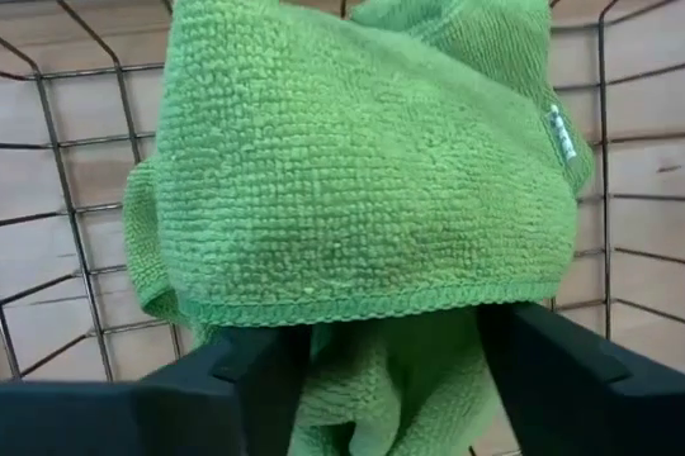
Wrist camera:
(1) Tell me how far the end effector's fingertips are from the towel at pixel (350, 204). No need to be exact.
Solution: 5 cm.
